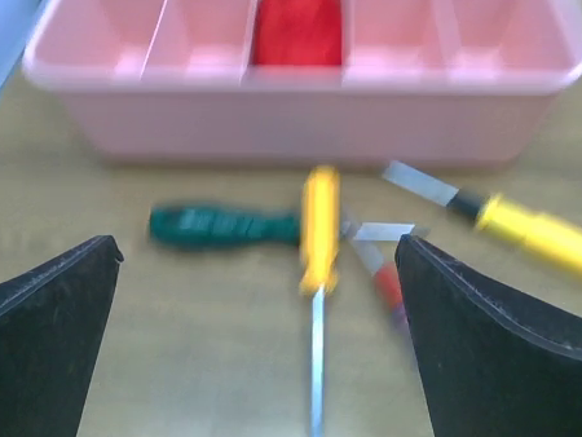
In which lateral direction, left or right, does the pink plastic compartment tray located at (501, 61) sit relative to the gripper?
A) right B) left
A)

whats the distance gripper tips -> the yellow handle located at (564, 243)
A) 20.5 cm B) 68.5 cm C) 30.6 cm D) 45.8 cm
A)

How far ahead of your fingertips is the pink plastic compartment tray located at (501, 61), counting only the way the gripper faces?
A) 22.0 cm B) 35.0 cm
A)

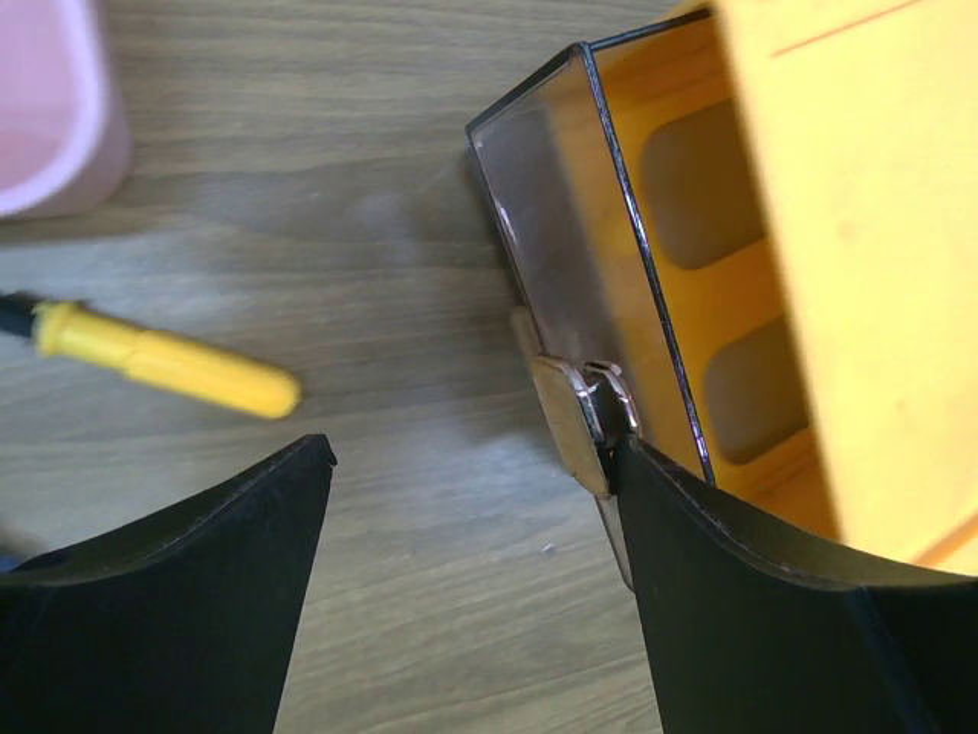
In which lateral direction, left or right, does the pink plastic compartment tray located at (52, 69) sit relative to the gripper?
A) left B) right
A)

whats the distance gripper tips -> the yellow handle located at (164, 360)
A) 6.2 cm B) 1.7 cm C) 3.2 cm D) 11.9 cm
D)

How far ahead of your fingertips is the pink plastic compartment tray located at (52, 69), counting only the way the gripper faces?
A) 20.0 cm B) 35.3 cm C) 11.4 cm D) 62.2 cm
C)

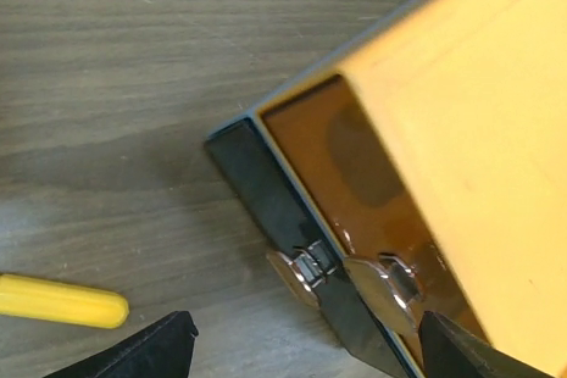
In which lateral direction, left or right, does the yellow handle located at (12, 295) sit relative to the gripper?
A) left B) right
A)

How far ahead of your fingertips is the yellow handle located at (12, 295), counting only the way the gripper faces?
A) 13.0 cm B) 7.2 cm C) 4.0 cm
C)

